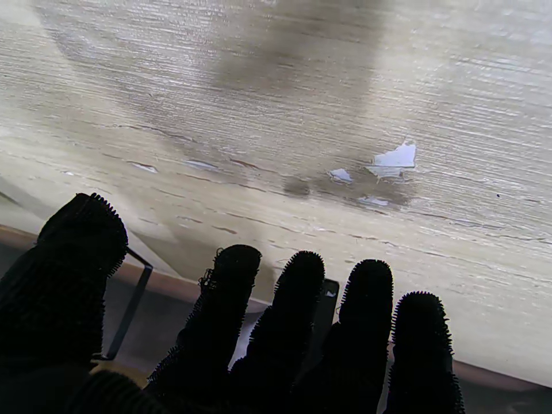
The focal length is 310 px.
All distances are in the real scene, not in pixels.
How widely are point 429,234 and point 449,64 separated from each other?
0.099m

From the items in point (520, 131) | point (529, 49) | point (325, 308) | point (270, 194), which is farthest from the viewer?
point (325, 308)

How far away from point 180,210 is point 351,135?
6.30 inches

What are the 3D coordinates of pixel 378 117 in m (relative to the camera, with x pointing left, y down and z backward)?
(-0.032, -0.028, -0.105)

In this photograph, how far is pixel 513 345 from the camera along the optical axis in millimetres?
309

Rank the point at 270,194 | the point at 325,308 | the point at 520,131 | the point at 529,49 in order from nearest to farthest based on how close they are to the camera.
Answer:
the point at 529,49 → the point at 520,131 → the point at 270,194 → the point at 325,308

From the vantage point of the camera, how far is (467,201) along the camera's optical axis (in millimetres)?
134

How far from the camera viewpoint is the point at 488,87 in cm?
8.8

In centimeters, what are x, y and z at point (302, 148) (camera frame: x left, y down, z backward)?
(-1.0, -2.3, -12.9)

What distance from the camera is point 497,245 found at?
0.519ft

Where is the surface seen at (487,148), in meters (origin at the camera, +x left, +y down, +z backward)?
(-0.065, -0.018, -0.107)

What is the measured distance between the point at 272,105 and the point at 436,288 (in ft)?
0.614

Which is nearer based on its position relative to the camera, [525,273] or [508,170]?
[508,170]

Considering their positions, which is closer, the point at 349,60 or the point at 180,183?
the point at 349,60

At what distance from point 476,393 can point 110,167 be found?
54.9 cm

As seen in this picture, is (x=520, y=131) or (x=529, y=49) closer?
(x=529, y=49)

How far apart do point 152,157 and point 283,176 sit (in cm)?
7.5

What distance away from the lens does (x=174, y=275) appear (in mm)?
509

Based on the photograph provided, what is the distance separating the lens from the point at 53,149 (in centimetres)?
19.6

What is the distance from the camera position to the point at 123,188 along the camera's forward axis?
227 millimetres

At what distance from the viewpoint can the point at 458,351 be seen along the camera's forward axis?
40.0 centimetres

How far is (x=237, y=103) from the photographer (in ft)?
0.376

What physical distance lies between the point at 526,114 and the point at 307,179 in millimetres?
77
